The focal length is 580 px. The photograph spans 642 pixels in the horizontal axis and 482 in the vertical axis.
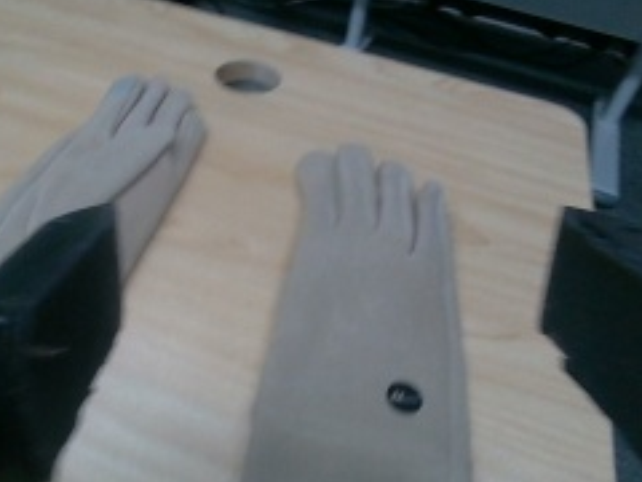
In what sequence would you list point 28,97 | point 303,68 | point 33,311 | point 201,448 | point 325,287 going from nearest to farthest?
point 33,311, point 201,448, point 325,287, point 28,97, point 303,68

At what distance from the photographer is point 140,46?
441 millimetres

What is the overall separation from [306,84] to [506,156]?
0.505 ft

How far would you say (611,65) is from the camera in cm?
195.5

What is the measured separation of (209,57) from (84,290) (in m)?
0.402

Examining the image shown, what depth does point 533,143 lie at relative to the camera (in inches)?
16.71

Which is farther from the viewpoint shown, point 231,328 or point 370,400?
point 231,328

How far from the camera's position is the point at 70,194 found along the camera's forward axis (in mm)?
294

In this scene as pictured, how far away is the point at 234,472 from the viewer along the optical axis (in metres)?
0.224

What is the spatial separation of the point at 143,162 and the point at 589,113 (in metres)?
1.675

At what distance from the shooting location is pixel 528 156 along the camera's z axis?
412 millimetres

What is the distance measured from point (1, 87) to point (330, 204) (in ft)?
0.804

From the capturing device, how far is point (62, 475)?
211 millimetres

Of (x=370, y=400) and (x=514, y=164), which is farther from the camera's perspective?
(x=514, y=164)

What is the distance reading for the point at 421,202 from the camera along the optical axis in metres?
0.333

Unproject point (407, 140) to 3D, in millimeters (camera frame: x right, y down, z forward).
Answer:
(59, -69, 402)

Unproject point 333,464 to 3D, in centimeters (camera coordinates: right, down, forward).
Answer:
(0.4, 8.2, 22.0)

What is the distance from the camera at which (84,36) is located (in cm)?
44.1

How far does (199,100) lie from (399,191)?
0.530 ft

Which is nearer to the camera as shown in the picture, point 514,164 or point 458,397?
point 458,397

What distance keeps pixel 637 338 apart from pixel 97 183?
0.278m

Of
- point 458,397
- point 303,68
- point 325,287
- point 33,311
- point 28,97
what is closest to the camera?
point 33,311

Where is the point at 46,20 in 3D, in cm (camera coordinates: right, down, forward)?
(-22.4, -18.1, 45.0)
